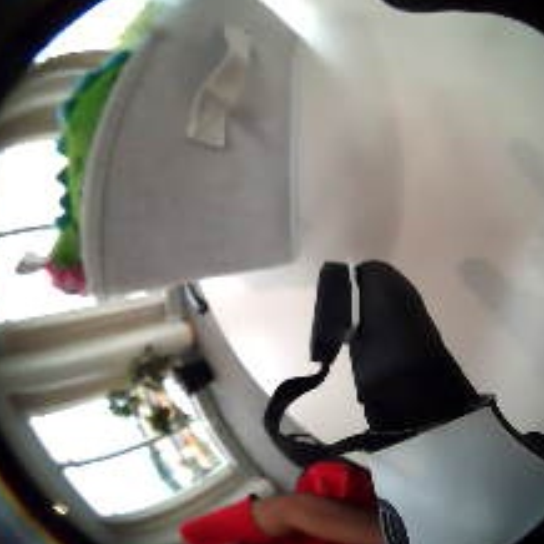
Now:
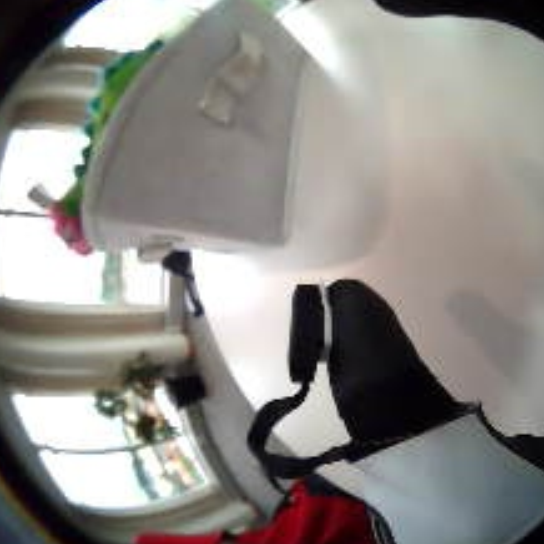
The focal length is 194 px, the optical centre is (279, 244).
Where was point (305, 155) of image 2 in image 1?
[306, 167]
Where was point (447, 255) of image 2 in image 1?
[446, 283]
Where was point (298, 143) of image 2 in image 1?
[297, 151]
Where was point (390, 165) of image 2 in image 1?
[398, 188]
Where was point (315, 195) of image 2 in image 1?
[320, 213]
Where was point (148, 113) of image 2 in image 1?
[131, 156]
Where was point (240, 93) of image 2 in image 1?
[233, 103]
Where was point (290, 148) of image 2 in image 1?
[289, 157]
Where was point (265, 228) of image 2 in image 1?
[272, 251]
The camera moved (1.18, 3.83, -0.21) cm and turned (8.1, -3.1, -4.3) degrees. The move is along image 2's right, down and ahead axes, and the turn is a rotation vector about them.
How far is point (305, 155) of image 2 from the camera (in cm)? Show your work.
Match in image 1: (306, 167)
Lens distortion: small
With the camera's turn undone = (306, 167) rotated by (-8.1, 3.1, 4.3) degrees = (320, 199)
Disparity in y = 199 - 155 = 44 px
Pixels from centre = 199 - 244 = -45 px
Depth = (focal length × move down - pixels from centre × move ahead) / disparity = (194 × 3.83 - (-45) × (-0.21)) / 44 = (743.02 - 9.45) / 44 = 733.57 / 44 = 16.7 cm
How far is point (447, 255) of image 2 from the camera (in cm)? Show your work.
Match in image 1: (446, 283)
Lens distortion: too large to triangulate
Estimated depth ≈ 8.6 cm
